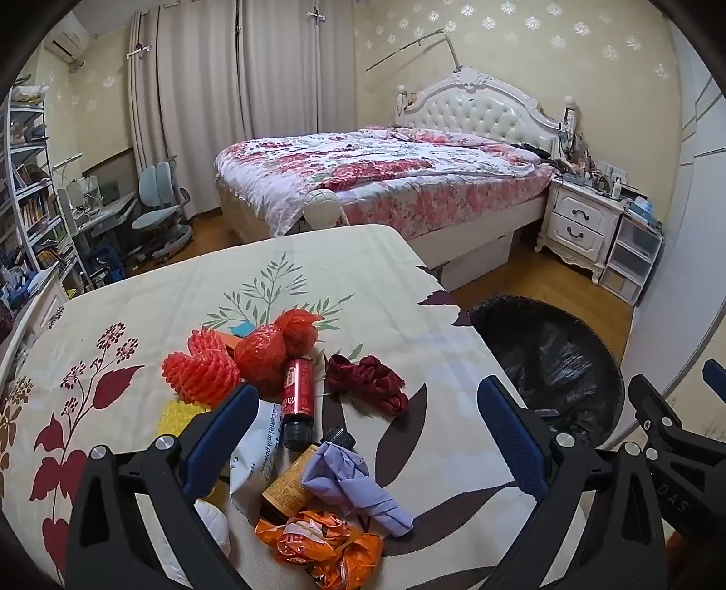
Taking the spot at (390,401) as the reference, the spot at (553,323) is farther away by 0.197 metres.
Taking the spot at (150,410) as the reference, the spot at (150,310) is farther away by 0.119 metres.
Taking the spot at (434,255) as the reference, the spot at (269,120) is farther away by 1.280 metres.
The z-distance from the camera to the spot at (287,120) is 2.441 metres.
